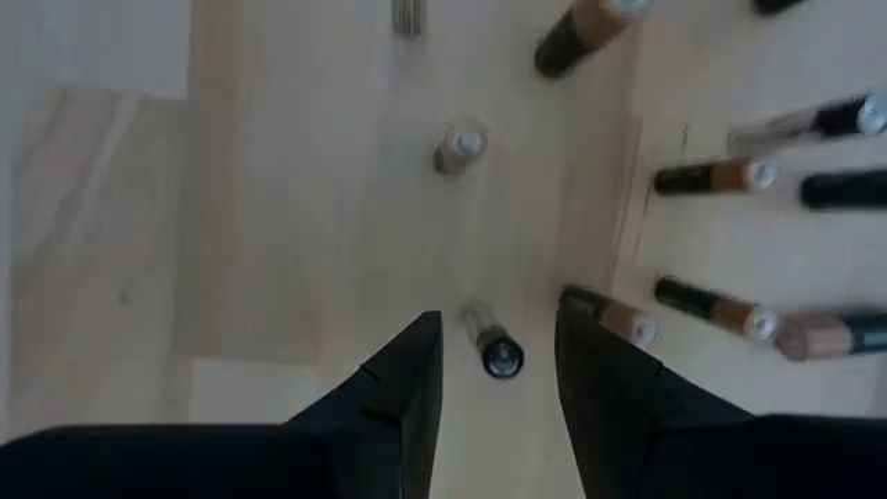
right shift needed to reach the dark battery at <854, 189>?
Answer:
yes
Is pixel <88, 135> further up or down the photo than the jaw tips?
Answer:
Pixel <88, 135> is further up in the photo.
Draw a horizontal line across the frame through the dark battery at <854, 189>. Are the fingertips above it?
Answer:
No.
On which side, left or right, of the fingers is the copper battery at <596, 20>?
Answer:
It's right for the copper battery at <596, 20>.
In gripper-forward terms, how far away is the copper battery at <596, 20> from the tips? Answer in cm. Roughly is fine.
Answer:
About 2 cm along the axis.
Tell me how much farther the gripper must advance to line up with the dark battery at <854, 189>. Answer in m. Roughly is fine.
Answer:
Close to 0.04 m.
